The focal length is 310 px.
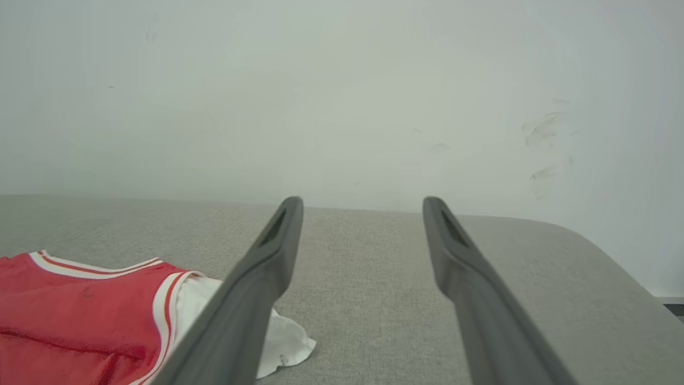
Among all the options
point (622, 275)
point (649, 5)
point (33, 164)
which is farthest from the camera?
point (33, 164)

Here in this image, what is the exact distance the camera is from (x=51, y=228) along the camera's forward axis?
1.335 feet

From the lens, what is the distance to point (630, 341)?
252 millimetres

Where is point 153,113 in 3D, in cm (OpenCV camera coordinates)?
(-37.0, -15.7, 60.8)

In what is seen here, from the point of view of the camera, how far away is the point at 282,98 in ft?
1.873

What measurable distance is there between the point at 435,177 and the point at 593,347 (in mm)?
396

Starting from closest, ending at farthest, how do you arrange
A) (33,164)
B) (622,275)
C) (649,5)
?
1. (622,275)
2. (649,5)
3. (33,164)

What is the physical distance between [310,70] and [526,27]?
37.8 centimetres

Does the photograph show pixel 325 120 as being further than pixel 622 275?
Yes

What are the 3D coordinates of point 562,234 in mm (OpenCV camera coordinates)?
(333, 63, 431)

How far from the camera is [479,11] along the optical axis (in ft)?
1.574

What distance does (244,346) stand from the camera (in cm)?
6.7

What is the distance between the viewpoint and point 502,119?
0.543 meters

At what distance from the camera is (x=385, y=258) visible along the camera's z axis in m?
0.352

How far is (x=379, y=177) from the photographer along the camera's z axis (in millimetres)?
615

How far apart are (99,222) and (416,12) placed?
1.883 ft

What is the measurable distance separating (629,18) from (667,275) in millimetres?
601

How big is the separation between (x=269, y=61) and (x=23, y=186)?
673 millimetres

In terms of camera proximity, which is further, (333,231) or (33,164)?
(33,164)

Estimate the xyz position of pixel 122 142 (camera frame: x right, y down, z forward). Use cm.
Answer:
(-45.2, -10.4, 64.0)

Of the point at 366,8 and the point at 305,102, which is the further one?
the point at 305,102

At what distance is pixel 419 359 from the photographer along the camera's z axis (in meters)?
0.237

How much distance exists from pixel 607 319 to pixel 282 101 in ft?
1.840
